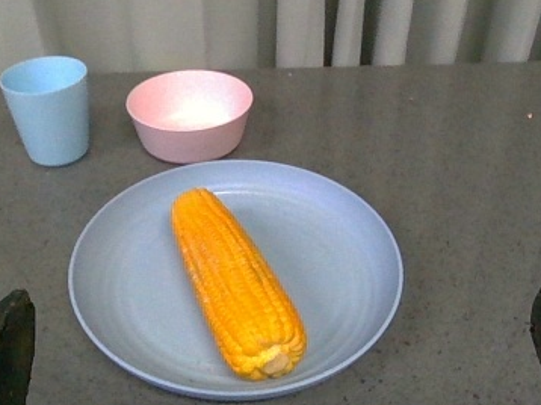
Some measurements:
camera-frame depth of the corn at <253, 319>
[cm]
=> 34.5 centimetres
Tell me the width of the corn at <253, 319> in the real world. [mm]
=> 49 millimetres
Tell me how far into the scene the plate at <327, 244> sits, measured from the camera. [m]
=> 0.455 metres
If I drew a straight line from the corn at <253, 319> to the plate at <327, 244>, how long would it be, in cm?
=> 12.8 centimetres
